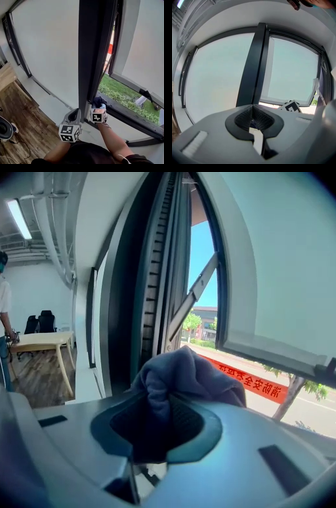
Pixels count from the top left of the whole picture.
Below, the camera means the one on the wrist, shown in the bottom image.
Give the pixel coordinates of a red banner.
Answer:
(248, 383)

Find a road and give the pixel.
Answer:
[324,418]

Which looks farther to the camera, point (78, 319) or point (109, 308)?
point (78, 319)

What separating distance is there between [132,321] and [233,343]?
13.49 inches

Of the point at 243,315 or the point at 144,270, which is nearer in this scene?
the point at 144,270

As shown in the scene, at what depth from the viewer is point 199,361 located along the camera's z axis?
9.9cm

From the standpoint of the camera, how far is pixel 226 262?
0.23m

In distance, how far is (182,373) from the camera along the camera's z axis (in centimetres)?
9.3

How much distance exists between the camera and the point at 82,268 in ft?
3.28

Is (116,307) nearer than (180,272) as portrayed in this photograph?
Yes

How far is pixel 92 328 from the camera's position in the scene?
4.348 ft

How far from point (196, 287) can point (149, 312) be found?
0.12m

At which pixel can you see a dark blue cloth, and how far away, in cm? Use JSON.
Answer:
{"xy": [189, 372], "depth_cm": 9.2}

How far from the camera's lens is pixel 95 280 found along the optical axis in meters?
1.12

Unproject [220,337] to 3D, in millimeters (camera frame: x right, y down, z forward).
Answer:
(183, -10, 328)

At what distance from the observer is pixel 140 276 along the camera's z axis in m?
0.10

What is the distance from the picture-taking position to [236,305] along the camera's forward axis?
0.27 m

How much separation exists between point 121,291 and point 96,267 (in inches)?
65.38

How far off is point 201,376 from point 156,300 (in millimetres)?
92

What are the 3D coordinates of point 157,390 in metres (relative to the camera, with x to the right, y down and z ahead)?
(-0.010, 0.049, 0.090)
